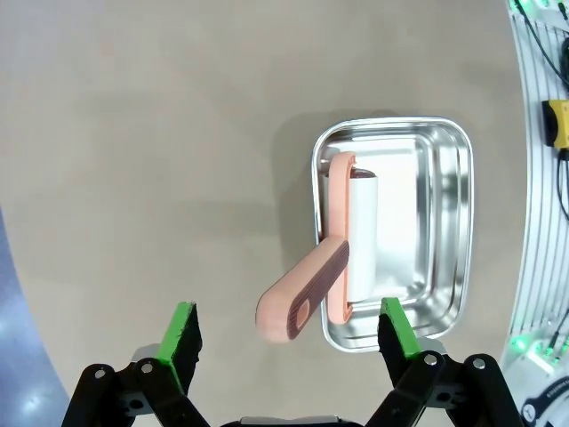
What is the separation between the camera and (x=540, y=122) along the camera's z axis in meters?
0.408

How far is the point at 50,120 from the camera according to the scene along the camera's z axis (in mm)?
254

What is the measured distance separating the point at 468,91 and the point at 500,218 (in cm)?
13.4

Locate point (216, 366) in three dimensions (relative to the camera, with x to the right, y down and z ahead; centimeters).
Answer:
(-7.2, 15.7, 31.5)

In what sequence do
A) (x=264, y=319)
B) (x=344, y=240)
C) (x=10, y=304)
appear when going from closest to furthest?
(x=264, y=319) → (x=344, y=240) → (x=10, y=304)

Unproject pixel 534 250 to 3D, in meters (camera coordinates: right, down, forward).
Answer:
(0.451, 0.057, 0.456)

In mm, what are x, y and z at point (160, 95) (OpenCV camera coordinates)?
(-108, -107, 255)

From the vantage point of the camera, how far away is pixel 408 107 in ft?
0.860

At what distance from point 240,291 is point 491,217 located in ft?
0.866

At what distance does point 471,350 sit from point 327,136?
312mm

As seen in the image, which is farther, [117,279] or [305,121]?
[117,279]

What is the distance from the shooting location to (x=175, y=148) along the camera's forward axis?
0.266 metres

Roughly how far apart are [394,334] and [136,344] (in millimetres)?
294

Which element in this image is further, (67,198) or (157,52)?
(67,198)

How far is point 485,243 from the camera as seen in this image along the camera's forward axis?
0.959 ft

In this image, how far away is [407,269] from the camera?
29.4 centimetres

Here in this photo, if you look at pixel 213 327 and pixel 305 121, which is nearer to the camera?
pixel 305 121

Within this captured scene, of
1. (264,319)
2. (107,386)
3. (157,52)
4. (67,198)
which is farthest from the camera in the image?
(67,198)

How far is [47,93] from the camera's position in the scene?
0.813 feet

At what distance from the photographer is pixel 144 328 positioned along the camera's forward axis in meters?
0.304

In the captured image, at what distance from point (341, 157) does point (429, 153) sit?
0.102 meters

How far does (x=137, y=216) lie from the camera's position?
0.278 m

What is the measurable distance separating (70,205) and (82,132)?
7.4cm
